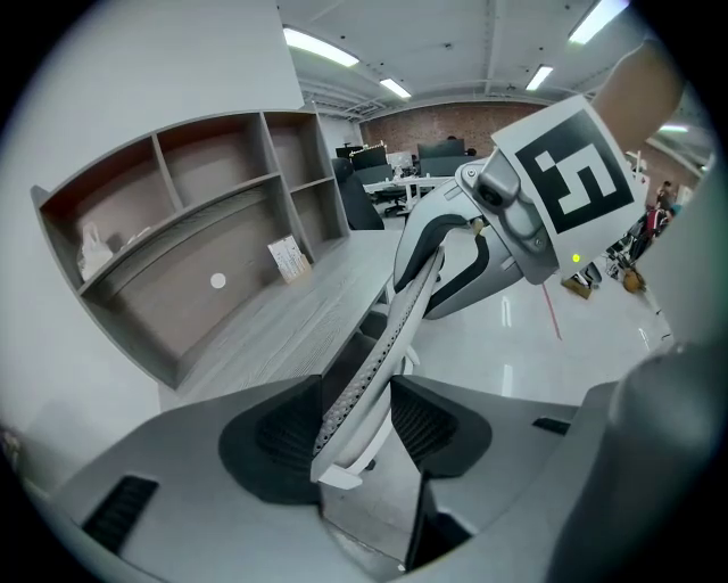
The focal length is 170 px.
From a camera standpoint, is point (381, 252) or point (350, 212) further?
point (350, 212)

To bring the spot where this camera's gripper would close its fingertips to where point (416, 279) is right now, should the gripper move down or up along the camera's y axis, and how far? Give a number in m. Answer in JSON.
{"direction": "up", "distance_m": 0.064}

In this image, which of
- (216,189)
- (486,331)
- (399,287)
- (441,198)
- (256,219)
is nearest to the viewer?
(441,198)

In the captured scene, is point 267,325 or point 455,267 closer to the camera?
point 267,325

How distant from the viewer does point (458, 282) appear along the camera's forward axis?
0.436 feet

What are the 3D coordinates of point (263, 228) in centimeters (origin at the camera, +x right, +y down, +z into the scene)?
(-36.1, -23.2, 56.1)

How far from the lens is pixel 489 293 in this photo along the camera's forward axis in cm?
11.8

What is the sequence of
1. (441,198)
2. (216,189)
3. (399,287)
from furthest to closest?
(216,189) → (399,287) → (441,198)

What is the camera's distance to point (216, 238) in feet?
1.421

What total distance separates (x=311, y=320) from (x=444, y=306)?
0.330 m

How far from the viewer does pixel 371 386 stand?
0.298 feet

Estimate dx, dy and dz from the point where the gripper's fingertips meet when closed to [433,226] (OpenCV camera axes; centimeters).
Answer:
(5.1, -10.7, 1.8)

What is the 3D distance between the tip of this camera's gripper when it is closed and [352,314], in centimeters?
27.9

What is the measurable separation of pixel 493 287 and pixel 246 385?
0.426 m

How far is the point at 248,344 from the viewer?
377mm

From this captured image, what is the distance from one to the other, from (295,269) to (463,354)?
103.1 cm

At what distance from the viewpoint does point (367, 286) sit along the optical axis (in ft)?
1.504

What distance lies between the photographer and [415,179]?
2.075 m

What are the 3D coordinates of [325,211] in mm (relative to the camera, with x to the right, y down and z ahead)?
(-169, -384, 768)

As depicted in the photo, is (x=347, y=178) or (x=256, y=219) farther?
(x=347, y=178)

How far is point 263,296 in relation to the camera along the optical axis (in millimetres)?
537

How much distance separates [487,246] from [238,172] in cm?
69.1

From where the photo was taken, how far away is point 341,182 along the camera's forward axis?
3.333ft

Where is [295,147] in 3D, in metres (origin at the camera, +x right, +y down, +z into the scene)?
(-0.278, -0.606, 0.569)

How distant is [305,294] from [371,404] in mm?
445

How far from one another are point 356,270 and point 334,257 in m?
0.150

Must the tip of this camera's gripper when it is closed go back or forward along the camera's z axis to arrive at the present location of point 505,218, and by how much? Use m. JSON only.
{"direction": "back", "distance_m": 0.018}
